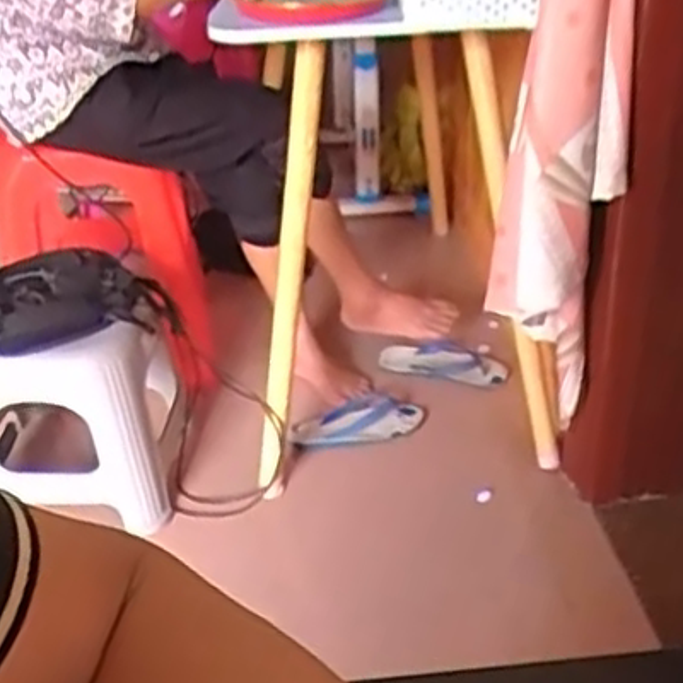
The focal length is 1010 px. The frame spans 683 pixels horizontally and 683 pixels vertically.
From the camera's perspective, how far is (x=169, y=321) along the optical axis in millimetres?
1646

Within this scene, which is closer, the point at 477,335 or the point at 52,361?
the point at 52,361

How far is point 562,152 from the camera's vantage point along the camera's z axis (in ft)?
4.22

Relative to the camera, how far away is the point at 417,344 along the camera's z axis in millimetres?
1932

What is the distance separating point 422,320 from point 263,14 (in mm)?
723

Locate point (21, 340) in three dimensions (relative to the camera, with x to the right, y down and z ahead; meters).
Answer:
(-0.460, -0.001, 1.476)

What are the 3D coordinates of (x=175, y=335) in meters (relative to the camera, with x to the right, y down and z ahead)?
(-0.268, -0.009, 1.644)

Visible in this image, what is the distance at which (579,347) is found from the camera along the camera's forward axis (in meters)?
1.43

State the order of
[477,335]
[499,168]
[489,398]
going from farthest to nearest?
[477,335], [489,398], [499,168]

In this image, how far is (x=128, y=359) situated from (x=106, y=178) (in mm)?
332

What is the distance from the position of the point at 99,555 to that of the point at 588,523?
137.3 centimetres

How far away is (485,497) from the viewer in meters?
1.62

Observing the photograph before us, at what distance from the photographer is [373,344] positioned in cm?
194.8

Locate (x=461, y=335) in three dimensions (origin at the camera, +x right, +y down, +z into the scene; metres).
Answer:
(0.247, -0.012, 2.070)

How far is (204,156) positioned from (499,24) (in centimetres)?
56.1

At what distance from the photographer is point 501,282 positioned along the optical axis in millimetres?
1493

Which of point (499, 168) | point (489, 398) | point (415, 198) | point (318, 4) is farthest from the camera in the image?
point (415, 198)

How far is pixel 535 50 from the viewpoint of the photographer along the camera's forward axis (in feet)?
4.08

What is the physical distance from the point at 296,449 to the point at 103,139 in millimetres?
617

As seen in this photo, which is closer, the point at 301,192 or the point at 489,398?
the point at 301,192

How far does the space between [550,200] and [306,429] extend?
0.71m

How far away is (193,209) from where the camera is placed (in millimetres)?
2321
